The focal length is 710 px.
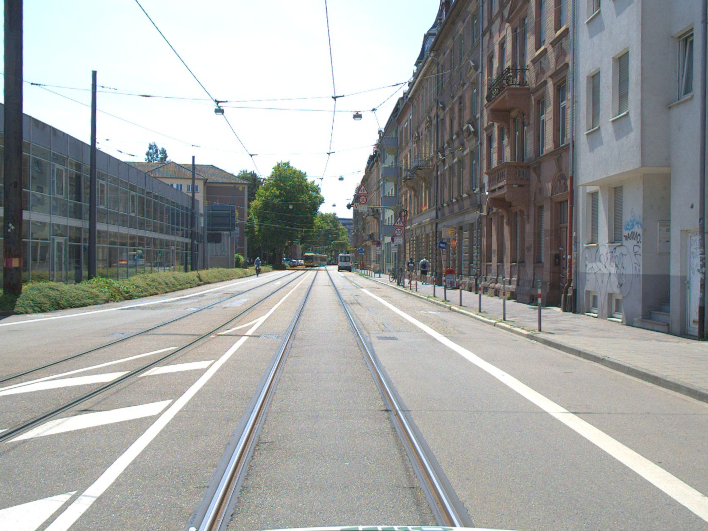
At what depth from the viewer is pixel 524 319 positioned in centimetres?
1907

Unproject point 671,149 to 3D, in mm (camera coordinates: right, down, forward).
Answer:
(6870, -2398, 15388)

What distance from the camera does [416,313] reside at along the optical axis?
22.0 metres

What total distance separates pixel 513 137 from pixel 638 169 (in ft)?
42.4

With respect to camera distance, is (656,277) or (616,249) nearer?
(656,277)

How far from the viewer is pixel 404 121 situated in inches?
2571

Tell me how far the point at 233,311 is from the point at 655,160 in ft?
40.0

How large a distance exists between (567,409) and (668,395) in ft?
5.97

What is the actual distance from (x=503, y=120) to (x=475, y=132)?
6257mm

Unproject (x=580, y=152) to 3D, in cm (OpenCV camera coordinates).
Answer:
(608, -290, 1914)

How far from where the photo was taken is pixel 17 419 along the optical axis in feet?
22.1

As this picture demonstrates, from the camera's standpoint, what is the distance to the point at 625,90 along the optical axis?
16692 millimetres

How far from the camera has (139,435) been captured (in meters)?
6.27

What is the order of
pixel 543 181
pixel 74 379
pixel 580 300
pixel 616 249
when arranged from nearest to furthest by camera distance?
1. pixel 74 379
2. pixel 616 249
3. pixel 580 300
4. pixel 543 181

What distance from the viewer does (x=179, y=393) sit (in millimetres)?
8177

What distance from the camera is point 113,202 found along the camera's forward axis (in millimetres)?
42866

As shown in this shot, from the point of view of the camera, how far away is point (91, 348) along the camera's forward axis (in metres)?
12.1

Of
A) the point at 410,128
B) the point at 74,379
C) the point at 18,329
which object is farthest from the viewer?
the point at 410,128

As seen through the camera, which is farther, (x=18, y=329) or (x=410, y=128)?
(x=410, y=128)

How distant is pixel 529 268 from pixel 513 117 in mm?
6218

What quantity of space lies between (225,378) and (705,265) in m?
9.71

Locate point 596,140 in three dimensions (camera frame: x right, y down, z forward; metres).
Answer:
(6.13, -3.02, 18.02)

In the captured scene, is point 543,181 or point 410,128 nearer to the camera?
point 543,181
